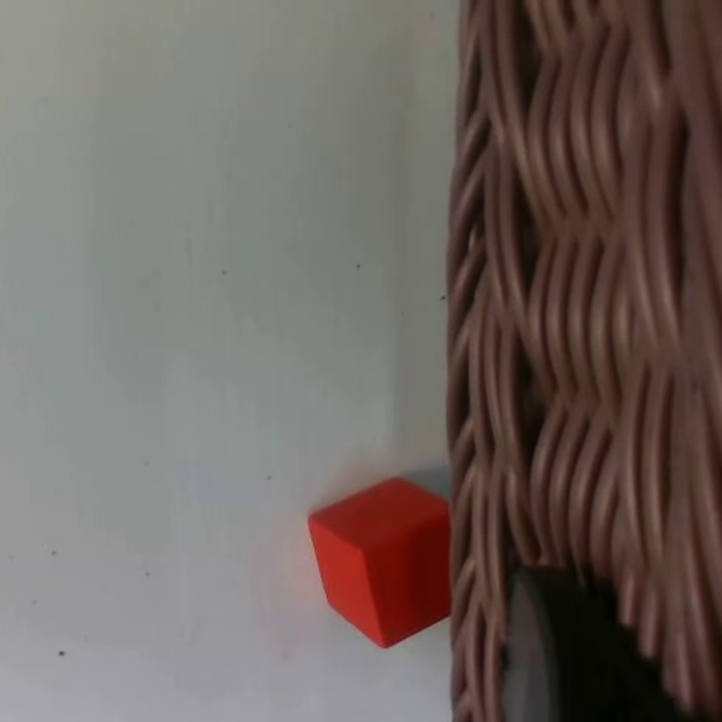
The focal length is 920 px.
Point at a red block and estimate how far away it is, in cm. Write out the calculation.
Position in the image: (385, 558)
Edge pixels: (374, 482), (409, 636)
Apparent size = sqrt((409 - 374)**2 + (636 - 482)**2) = 158 px
Physical size ~ 4.2 cm
Depth = focal length * physical size / apparent size = 920 * 4.2 / 158 = 24.5 cm
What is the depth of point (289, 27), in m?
0.226
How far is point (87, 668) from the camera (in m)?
0.232
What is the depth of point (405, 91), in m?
0.241
